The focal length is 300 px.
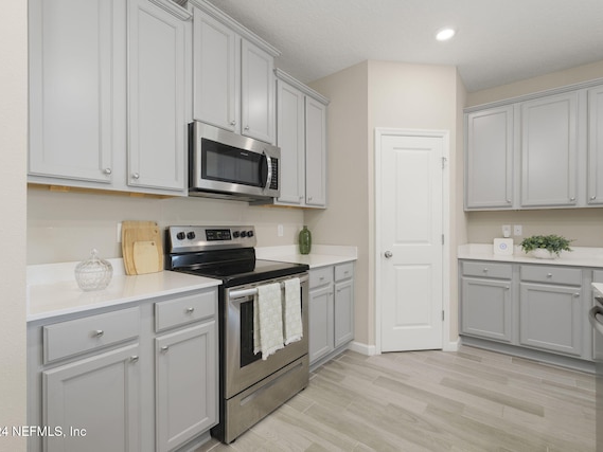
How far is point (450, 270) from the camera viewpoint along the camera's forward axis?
2917mm

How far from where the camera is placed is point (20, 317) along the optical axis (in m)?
0.86

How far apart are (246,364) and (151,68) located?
1787 millimetres

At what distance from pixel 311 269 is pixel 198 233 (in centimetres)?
90

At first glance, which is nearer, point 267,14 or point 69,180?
point 69,180

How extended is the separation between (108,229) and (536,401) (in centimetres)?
309

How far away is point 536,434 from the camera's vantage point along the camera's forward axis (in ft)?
5.69

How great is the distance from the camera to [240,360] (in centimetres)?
173

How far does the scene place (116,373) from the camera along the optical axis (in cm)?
128

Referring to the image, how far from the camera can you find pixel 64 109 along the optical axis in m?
1.40

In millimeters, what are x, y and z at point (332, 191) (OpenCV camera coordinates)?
(330, -369, 3143)

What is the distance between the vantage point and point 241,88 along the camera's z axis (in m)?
2.17

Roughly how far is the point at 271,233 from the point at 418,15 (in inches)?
85.3

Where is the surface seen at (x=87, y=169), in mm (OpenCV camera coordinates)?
(-1036, -272, 1472)

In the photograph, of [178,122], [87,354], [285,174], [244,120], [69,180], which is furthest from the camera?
[285,174]

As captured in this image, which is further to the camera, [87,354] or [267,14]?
[267,14]

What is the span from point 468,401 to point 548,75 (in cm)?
332

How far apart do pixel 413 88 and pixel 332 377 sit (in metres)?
2.79

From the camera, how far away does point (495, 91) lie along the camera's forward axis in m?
3.38

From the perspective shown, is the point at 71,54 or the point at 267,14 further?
the point at 267,14

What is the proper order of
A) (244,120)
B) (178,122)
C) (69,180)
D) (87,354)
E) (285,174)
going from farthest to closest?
(285,174), (244,120), (178,122), (69,180), (87,354)

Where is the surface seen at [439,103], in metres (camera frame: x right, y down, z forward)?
(1.38, -1.22, 2.94)

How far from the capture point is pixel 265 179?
229cm
